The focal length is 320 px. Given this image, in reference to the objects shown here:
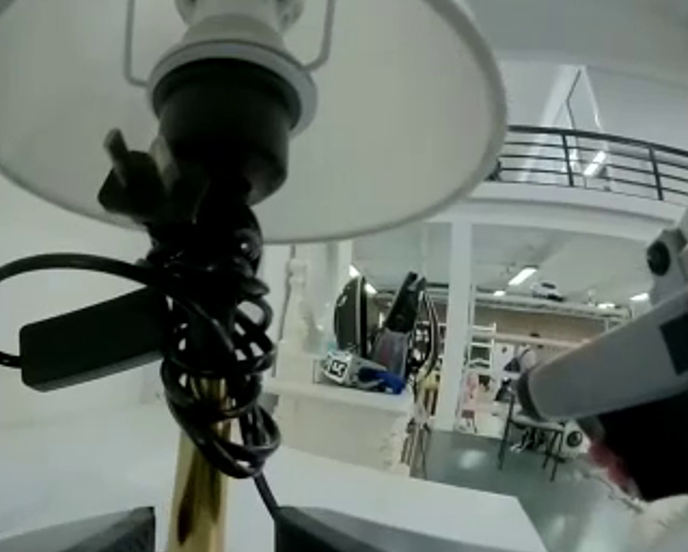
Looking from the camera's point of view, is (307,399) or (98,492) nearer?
(98,492)

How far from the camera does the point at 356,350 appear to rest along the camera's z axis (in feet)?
4.099

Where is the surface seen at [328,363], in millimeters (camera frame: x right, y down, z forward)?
(-43, 298, 1120)

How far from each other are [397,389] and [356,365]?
0.161 meters

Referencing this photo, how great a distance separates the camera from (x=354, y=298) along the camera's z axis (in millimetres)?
1324

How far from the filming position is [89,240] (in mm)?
410

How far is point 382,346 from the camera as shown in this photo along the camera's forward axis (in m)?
1.237

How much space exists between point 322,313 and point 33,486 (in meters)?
1.398

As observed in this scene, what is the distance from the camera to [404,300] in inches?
50.90

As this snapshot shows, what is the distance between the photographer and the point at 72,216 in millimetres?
379

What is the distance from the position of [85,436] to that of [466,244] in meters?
4.346

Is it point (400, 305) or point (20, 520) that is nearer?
point (20, 520)

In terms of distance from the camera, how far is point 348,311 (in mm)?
1327

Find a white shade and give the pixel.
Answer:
(52, 76)

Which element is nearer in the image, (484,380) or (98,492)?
(98,492)

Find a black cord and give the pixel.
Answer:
(210, 330)

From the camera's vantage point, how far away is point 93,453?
269mm

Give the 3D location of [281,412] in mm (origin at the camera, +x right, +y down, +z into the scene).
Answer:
(-191, 458, 1023)

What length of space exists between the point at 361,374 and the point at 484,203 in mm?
3723
